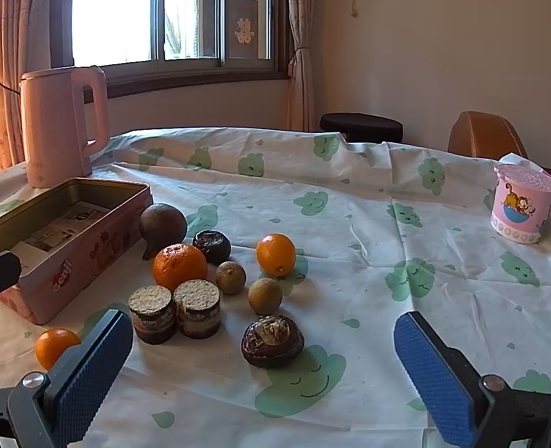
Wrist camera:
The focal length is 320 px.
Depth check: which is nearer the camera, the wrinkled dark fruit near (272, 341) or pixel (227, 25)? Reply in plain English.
That would be the wrinkled dark fruit near (272, 341).
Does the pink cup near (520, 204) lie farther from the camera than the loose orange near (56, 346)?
yes
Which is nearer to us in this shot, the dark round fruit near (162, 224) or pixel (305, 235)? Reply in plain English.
The dark round fruit near (162, 224) sits closer.
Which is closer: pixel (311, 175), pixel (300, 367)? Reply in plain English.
Pixel (300, 367), it seems.
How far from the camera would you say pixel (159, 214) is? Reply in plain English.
That's 11.6 in.
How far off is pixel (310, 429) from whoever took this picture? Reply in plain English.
About 6.0 in.
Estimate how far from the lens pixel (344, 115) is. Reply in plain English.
It's 90.4 in away.
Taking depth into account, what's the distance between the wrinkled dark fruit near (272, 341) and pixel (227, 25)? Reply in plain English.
Around 82.3 in, point to point.
